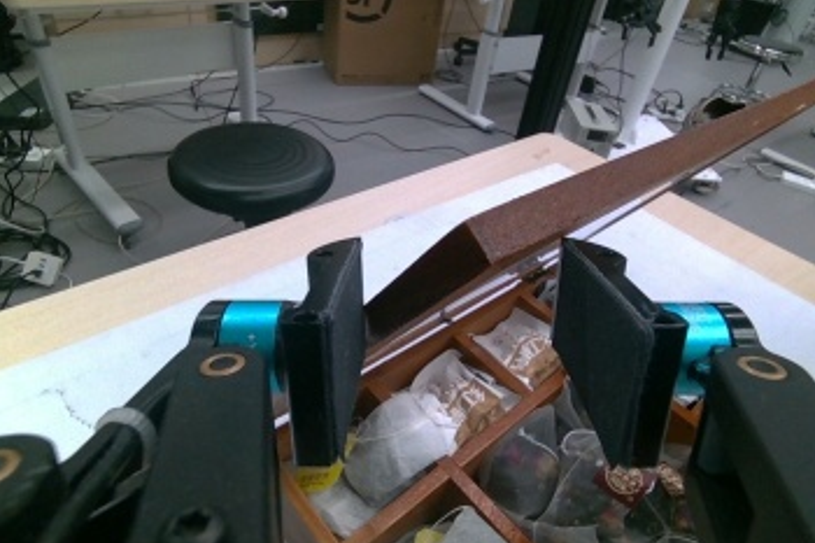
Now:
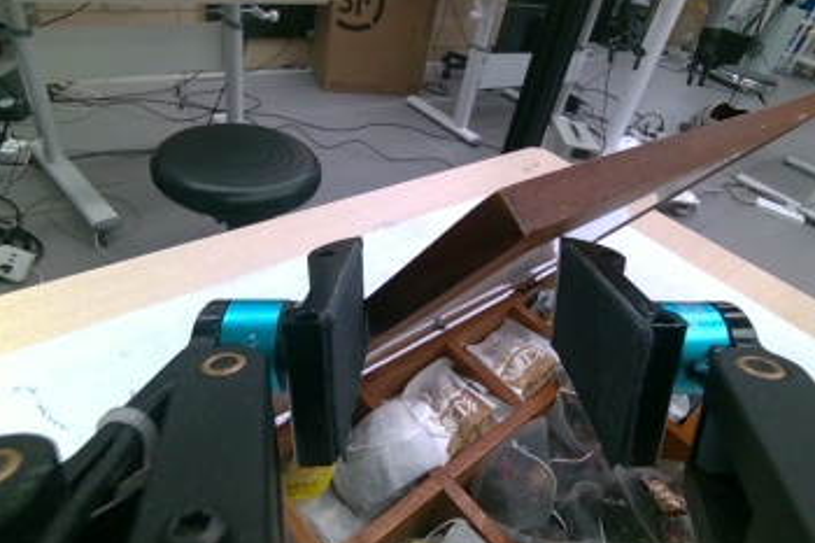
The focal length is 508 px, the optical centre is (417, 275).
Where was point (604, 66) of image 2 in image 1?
[619, 44]
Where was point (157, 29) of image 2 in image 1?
[169, 31]
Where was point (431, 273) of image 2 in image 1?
moved
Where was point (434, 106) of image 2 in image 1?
[447, 94]
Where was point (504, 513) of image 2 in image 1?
[511, 500]
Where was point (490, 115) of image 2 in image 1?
[504, 100]
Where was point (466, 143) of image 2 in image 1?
[480, 130]
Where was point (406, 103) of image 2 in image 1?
[418, 92]
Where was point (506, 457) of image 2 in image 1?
[514, 446]
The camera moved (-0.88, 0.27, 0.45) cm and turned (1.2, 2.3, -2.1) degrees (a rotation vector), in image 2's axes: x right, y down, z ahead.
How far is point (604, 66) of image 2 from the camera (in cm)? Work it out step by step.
Match in image 1: (619, 44)
Lens distortion: small
Without the rotation = (619, 44) rotated by (-1.2, -2.3, 2.1) degrees = (602, 67)
Disparity in x = 602 − 604 = -2 px, too small to triangulate
Depth by eye ≈ 327.8 cm
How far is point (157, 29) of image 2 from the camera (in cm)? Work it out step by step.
Match in image 1: (169, 31)
Lens distortion: small
Without the rotation = (169, 31) rotated by (-1.2, -2.3, 2.1) degrees = (155, 30)
Disparity in x = 155 − 157 = -2 px, too small to triangulate
Depth by eye ≈ 153.0 cm
